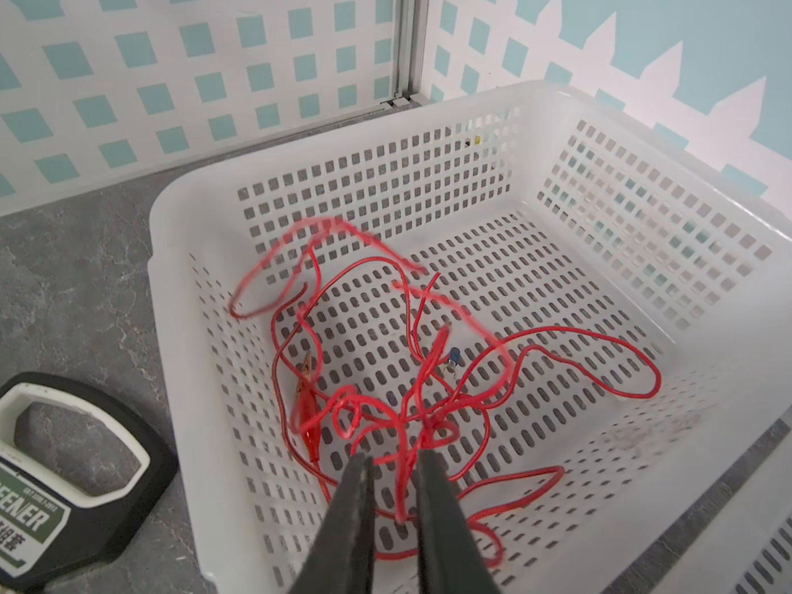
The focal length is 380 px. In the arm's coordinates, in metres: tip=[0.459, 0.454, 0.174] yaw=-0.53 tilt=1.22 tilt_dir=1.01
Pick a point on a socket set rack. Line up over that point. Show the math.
Socket set rack: at (5, 497)
Spot straight below the gripper: (374, 568)
Error right in the image: about -0.199 m
Error up in the image: about 0.029 m
Image right, in the arm's axes = (cos(yaw), sin(yaw)) = (cos(-0.53), sin(-0.53)) = (0.863, -0.506)
Image up, in the arm's axes = (-sin(yaw), cos(yaw)) = (0.506, 0.863)
Move = error right * image right + error up * image up = -0.199 * (0.863, -0.506) + 0.029 * (0.506, 0.863) = (-0.157, 0.126) m
New position = tip + move = (0.459, 0.454) + (-0.157, 0.126) = (0.302, 0.580) m
Distance to move = sqrt((-0.157)^2 + 0.126^2) = 0.201 m
Lined up already (within 0.02 m)? 0.201 >= 0.02, so no
